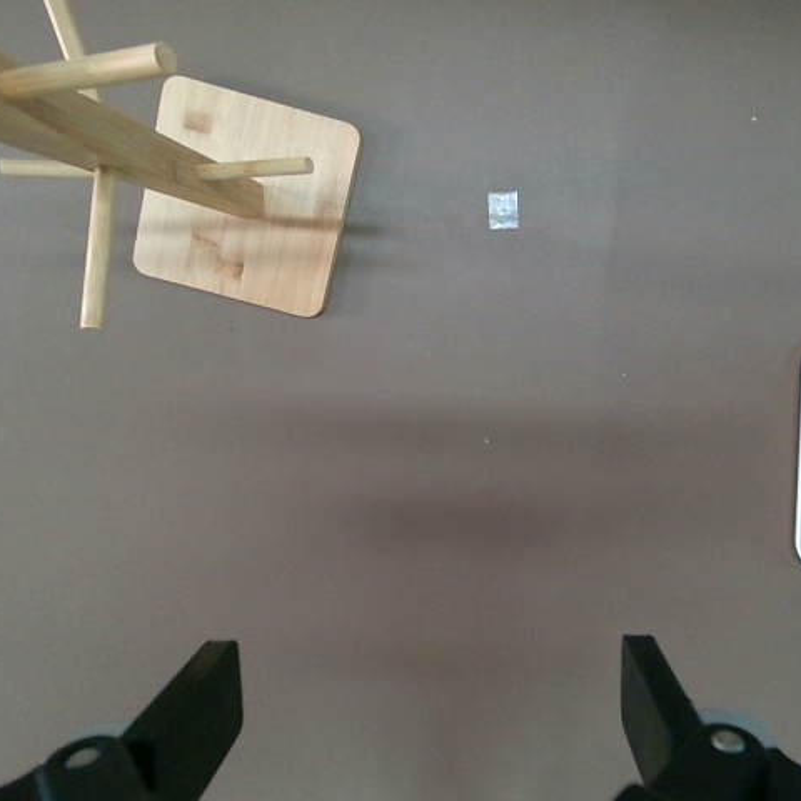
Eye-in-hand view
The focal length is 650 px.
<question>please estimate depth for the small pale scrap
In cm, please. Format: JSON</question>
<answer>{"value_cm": 53.4}</answer>
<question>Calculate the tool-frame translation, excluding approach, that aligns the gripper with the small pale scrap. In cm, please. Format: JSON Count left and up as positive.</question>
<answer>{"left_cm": -3.1, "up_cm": 20.0}</answer>
